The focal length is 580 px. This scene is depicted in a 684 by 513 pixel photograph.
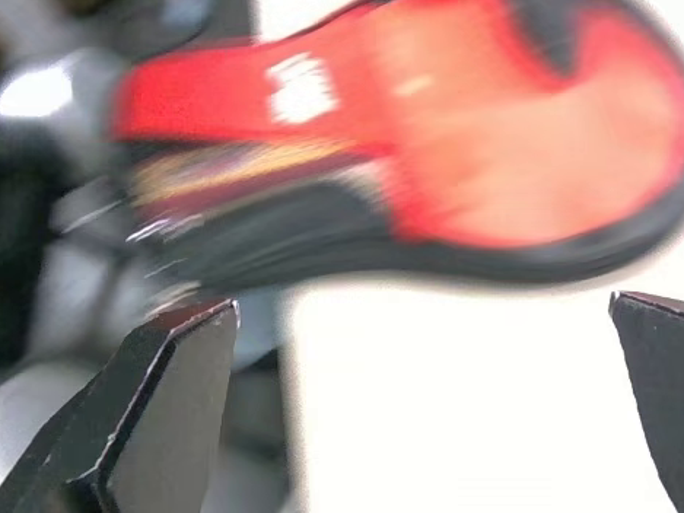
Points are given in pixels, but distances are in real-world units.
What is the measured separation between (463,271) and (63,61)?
0.324 m

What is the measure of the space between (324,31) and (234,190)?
9.4 cm

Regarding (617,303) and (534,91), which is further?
(534,91)

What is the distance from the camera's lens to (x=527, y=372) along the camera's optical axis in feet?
0.760

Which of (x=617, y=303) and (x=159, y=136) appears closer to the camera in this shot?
(x=617, y=303)

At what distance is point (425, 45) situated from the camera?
0.915 feet

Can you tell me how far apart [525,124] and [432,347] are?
0.373 ft

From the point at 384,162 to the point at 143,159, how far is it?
0.108 meters

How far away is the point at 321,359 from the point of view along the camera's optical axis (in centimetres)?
23.1

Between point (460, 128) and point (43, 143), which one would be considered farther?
point (43, 143)

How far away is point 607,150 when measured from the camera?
0.261 meters

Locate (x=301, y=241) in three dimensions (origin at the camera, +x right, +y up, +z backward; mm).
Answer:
(-17, 7, -249)

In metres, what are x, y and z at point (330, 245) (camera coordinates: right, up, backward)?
(-0.005, 0.005, -0.248)

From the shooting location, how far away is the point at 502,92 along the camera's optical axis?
270 millimetres

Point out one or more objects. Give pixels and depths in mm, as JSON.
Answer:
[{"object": "case", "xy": [483, 127], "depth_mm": 263}]

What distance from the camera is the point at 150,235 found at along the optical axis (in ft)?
0.822

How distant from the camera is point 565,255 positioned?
0.246 m

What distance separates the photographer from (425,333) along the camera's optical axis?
0.778 ft
